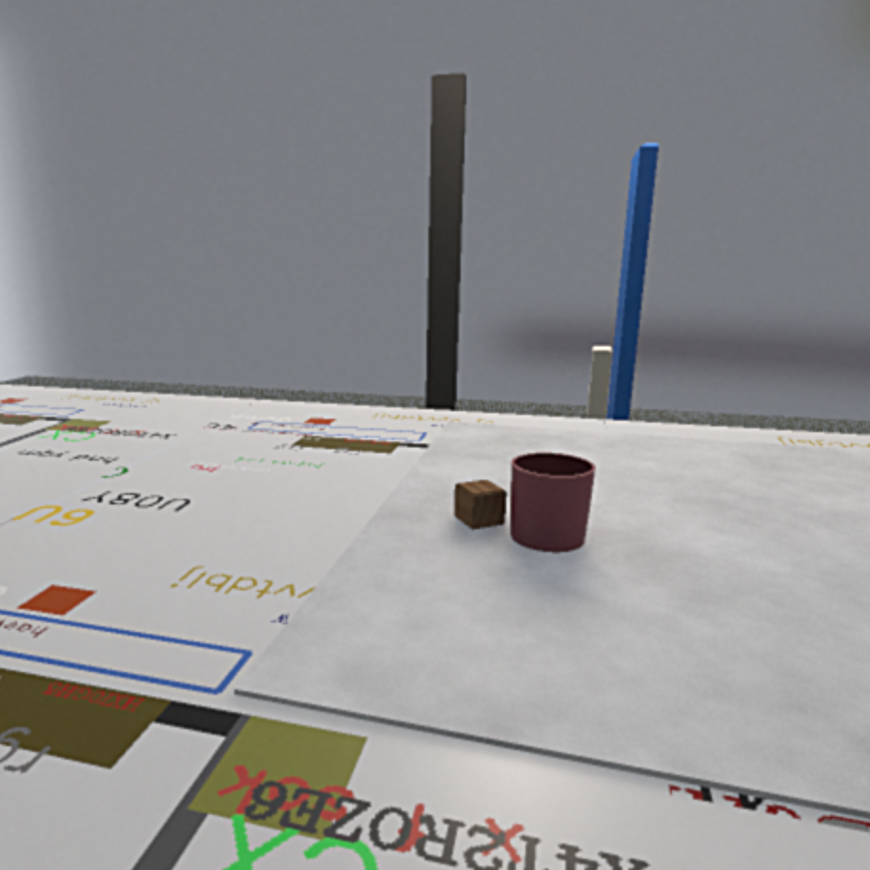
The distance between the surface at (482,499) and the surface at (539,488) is 4.4 centimeters.
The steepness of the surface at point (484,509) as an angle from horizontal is 90°.
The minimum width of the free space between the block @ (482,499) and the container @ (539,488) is 0.5 centimeters.
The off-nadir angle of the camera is 75°.
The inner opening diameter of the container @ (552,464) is 4.2 centimeters.
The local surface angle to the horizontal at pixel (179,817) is 0°.
